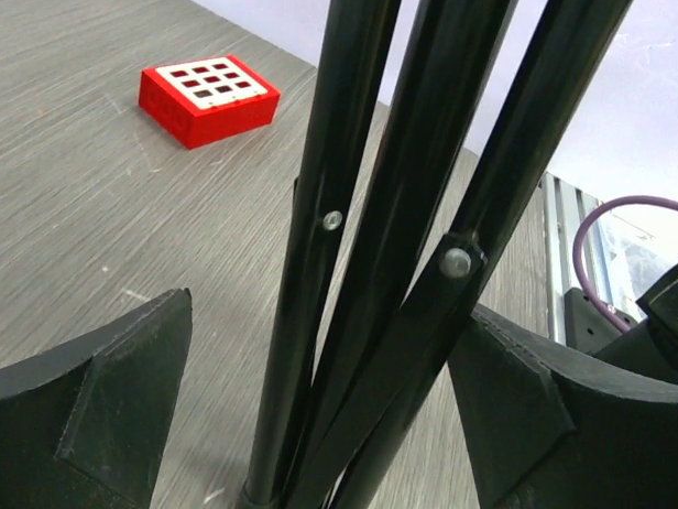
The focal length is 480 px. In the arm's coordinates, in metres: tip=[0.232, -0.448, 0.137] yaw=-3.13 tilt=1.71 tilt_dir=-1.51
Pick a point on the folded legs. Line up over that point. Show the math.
Folded legs: pixel (375, 256)
Where the gripper would land: (237, 461)
Offset right in the picture ~ -0.002 m
Offset up in the picture ~ -0.025 m, ignoring height (the point only appears above the landing spot because of the viewpoint)
Picture right, in the arm's axes = (cos(yaw), sin(yaw)) = (cos(-3.13), sin(-3.13)) = (-1.000, -0.012)
Picture up, in the arm's axes = (-sin(yaw), cos(yaw)) = (0.012, -1.000)
Move = offset right * picture right + offset up * picture up = -0.002 * (-1.000, -0.012) + (-0.025) * (0.012, -1.000) = (0.002, 0.025) m
Target = tip + move = (0.232, -0.448) + (0.002, 0.025) = (0.234, -0.423) m
Length of the move = sqrt(0.002**2 + 0.025**2) = 0.025 m
Already lined up (within 0.02 m)? 0.025 >= 0.02, so no
